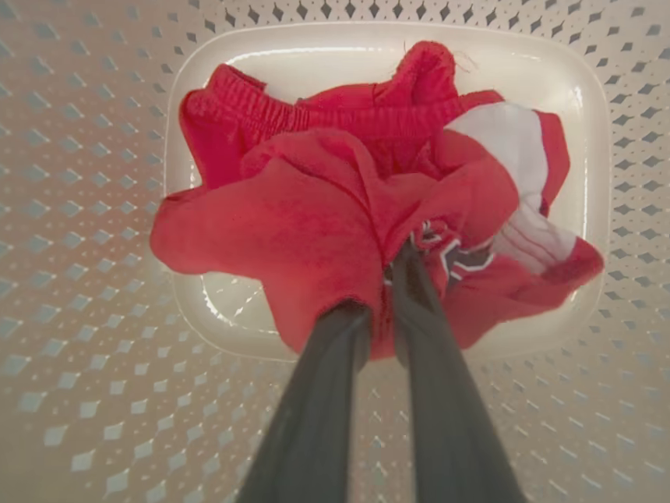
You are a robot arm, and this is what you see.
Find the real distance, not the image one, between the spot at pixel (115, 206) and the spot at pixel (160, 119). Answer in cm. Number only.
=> 5.1
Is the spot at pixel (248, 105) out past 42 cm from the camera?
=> no
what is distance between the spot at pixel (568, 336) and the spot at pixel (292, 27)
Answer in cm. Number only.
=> 24.1
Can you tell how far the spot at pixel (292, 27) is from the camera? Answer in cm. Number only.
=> 21.1
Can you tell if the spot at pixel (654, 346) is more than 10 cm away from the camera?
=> yes
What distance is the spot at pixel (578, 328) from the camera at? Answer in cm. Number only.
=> 21.6
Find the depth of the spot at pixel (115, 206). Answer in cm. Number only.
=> 19.4
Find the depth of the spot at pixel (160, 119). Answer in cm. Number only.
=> 21.0
